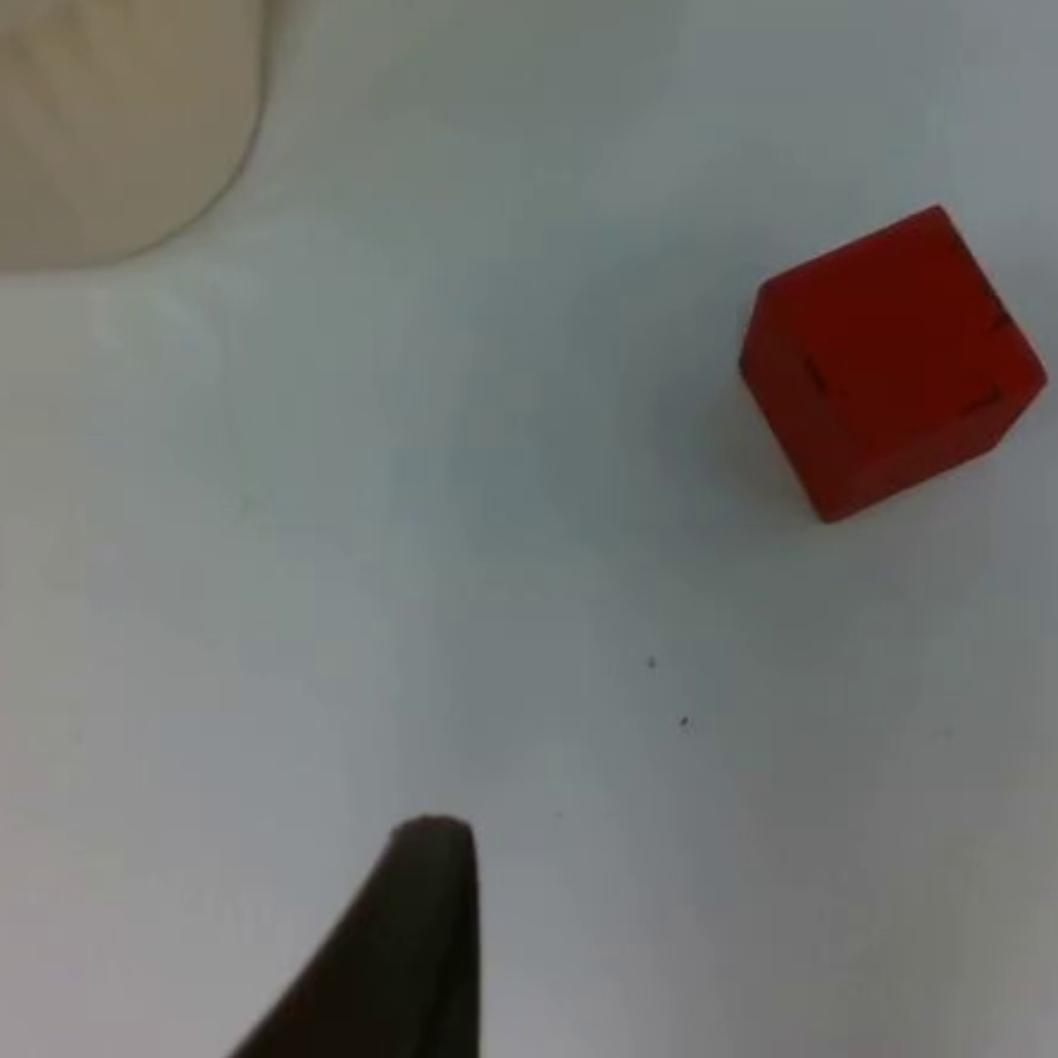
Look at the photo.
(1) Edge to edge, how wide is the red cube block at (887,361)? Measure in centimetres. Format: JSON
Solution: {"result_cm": 6.7}
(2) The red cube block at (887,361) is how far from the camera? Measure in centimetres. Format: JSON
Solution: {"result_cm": 33.4}
